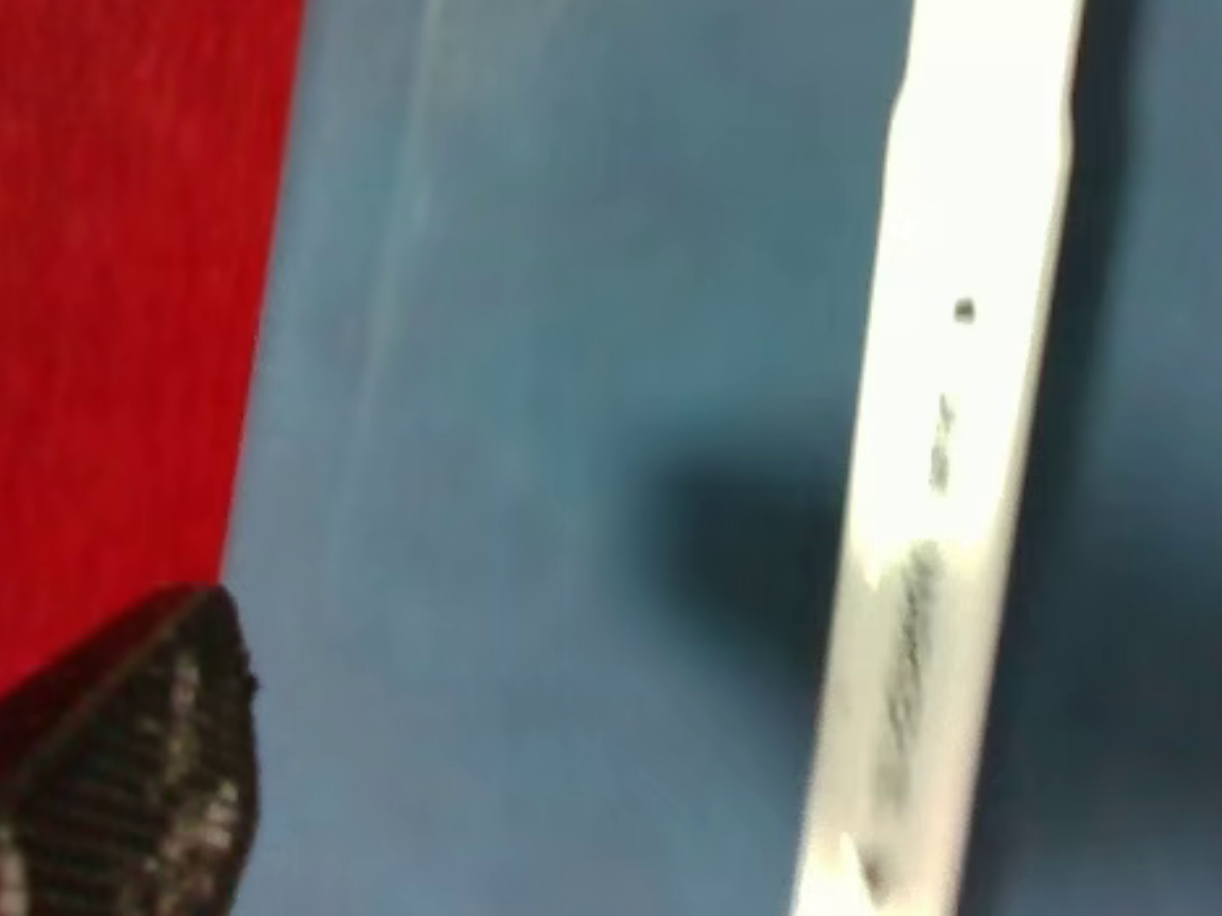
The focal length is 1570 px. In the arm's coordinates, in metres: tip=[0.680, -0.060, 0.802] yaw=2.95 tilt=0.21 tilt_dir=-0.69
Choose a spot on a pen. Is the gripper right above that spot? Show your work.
Pen: pixel (974, 341)
Going straight down, the gripper lands at: (893, 529)
Gap right in the image ≈ 0.008 m
Gap up in the image ≈ 0.019 m
Image right, in the arm's axes = (cos(yaw), sin(yaw)) = (cos(2.95), sin(2.95)) = (-0.982, 0.190)
Image up, in the arm's axes = (-sin(yaw), cos(yaw)) = (-0.190, -0.982)
Move = gap right · image right + gap up · image up = 0.008 · (-0.982, 0.190) + 0.019 · (-0.190, -0.982) = (-0.011, -0.017) m
New position = tip + move = (0.680, -0.060) + (-0.011, -0.017) = (0.669, -0.077) m
Distance to move = √((-0.011)² + (-0.017)²) = 0.02025 m
Lined up (within 0.02 m)? 0.02025 ≥ 0.02, so no
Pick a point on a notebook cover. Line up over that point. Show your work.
Notebook cover: pixel (587, 184)
Going straight down, the gripper lands at: (893, 529)
Gap right in the image ≈ -0.032 m
Gap up in the image ≈ 0.029 m
Image right, in the arm's axes = (cos(yaw), sin(yaw)) = (cos(2.95), sin(2.95)) = (-0.982, 0.190)
Image up, in the arm's axes = (-sin(yaw), cos(yaw)) = (-0.190, -0.982)
Move = gap right · image right + gap up · image up = -0.032 · (-0.982, 0.190) + 0.029 · (-0.190, -0.982) = (0.026, -0.035) m
New position = tip + move = (0.680, -0.060) + (0.026, -0.035) = (0.706, -0.095) m
Distance to move = √(0.026² + (-0.035)²) = 0.044 m
Lined up already (within 0.02 m)? 0.044 ≥ 0.02, so no
